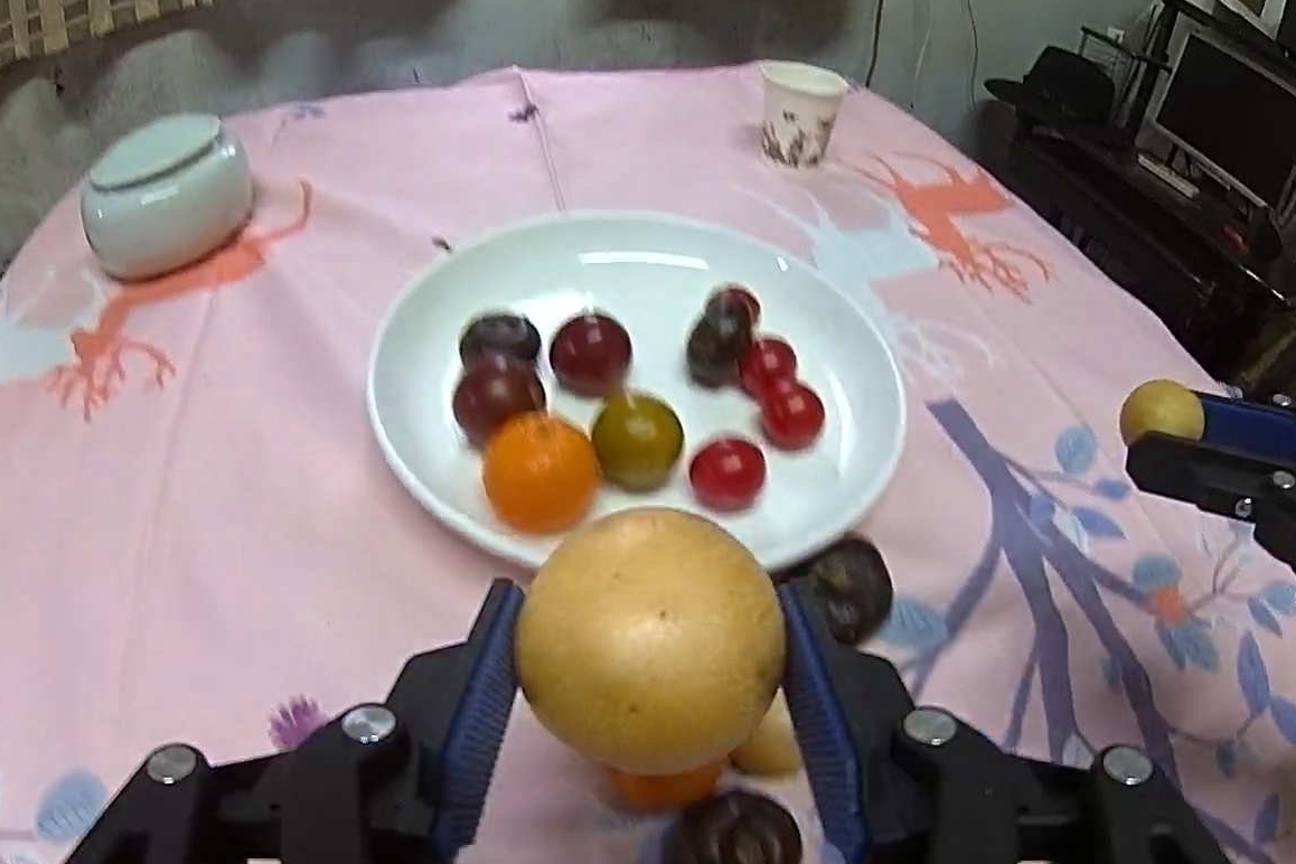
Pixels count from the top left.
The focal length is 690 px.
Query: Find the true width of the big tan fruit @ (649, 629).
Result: 4.2 cm.
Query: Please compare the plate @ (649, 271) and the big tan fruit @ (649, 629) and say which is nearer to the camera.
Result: The big tan fruit.
